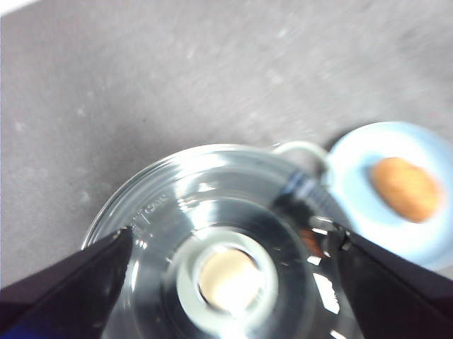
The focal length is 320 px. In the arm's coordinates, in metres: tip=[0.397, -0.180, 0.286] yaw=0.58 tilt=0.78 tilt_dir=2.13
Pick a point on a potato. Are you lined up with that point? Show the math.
Potato: pixel (405, 186)
Where the gripper would land if lowered vertically: (229, 266)
Offset right in the image ≈ 0.213 m
Offset up in the image ≈ 0.112 m
Image right, in the arm's axes = (cos(yaw), sin(yaw)) = (cos(0.58), sin(0.58)) = (0.836, 0.548)
Image up, in the arm's axes = (-sin(yaw), cos(yaw)) = (-0.548, 0.836)
Move = offset right × image right + offset up × image up = 0.213 × (0.836, 0.548) + 0.112 × (-0.548, 0.836) = (0.117, 0.210) m
Target = tip + move = (0.397, -0.180) + (0.117, 0.210) = (0.514, 0.030) m
Length of the move = √(0.117² + 0.210²) = 0.240 m
Lined up (within 0.02 m)? 0.240 ≥ 0.02, so no
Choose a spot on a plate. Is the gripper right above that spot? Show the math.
Plate: pixel (423, 243)
Where the gripper would land if lowered vertically: (229, 266)
Offset right in the image ≈ 0.252 m
Offset up in the image ≈ 0.055 m
Image right, in the arm's axes = (cos(yaw), sin(yaw)) = (cos(0.58), sin(0.58)) = (0.836, 0.548)
Image up, in the arm's axes = (-sin(yaw), cos(yaw)) = (-0.548, 0.836)
Move = offset right × image right + offset up × image up = 0.252 × (0.836, 0.548) + 0.055 × (-0.548, 0.836) = (0.181, 0.184) m
Target = tip + move = (0.397, -0.180) + (0.181, 0.184) = (0.578, 0.004) m
Length of the move = √(0.181² + 0.184²) = 0.258 m
Lined up (within 0.02 m)? 0.258 ≥ 0.02, so no
